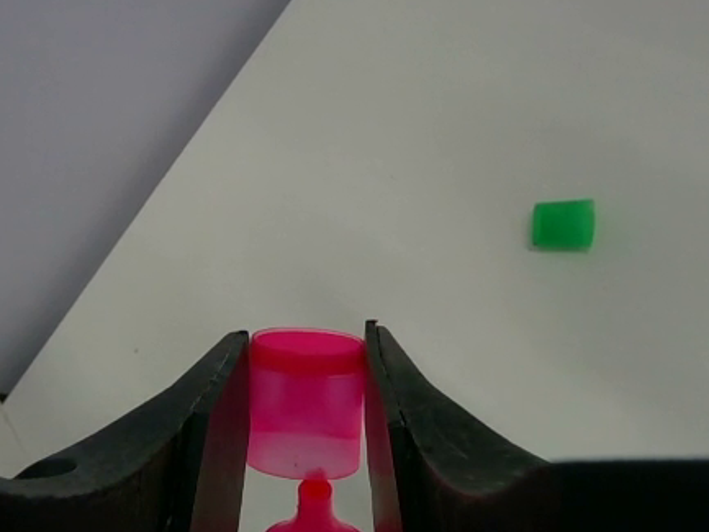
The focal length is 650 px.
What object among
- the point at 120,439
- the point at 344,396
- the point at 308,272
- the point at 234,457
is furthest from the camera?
the point at 308,272

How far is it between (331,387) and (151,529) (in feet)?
0.250

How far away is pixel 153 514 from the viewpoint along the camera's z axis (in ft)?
0.201

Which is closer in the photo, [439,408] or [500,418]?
[439,408]

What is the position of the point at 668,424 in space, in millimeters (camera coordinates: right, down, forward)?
(144, 73, 300)

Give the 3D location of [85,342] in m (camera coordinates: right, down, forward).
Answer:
(-0.221, 0.063, 0.524)

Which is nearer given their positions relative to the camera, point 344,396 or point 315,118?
point 344,396

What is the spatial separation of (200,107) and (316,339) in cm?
48.5

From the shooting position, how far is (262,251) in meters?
0.465

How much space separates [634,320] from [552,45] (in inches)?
7.40

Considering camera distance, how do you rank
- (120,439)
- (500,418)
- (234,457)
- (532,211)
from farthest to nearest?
(532,211), (500,418), (234,457), (120,439)

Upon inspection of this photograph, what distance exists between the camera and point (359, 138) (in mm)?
461

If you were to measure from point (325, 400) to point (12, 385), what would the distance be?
21.72 inches

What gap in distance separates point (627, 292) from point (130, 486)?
31.2cm

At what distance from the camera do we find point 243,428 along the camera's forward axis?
0.121 metres

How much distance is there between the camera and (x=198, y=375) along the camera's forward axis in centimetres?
11.3

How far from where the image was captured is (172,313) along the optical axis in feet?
1.595

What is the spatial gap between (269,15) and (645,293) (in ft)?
1.369

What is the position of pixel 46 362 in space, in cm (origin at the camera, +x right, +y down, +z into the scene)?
(-26.2, 8.2, 54.0)

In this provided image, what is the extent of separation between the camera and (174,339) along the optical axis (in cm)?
47.6

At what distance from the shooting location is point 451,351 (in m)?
0.366

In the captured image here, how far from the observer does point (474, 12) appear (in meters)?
0.454
